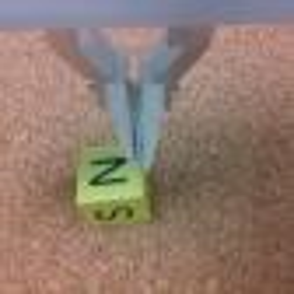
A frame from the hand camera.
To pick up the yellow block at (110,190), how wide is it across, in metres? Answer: 0.037 metres
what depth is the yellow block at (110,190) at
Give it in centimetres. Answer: 18.9 centimetres
